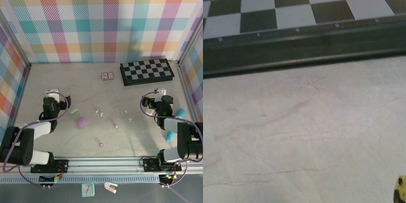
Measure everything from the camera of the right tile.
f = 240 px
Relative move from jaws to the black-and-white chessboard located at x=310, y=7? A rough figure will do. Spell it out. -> Right by four centimetres / up by five centimetres / forward by twenty-two centimetres.
